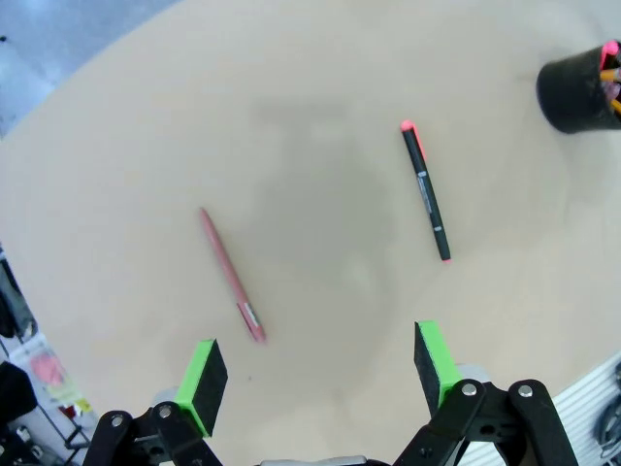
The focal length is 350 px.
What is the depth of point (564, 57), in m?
0.276
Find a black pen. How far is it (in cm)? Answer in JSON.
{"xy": [426, 189], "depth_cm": 30.1}
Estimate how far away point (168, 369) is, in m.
0.353
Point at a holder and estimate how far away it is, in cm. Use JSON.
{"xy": [579, 93], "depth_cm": 22.5}
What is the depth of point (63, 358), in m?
0.357
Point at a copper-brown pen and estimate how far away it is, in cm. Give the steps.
Pixel: (231, 278)
Edges: (199, 210), (261, 342)
Apparent span = √((261 - 199)² + (342 - 210)²) = 146 px
Actual span ≈ 14.1 cm
Distance = focal length × actual span / apparent span = 350 × 14.1 / 146 = 33.8 cm
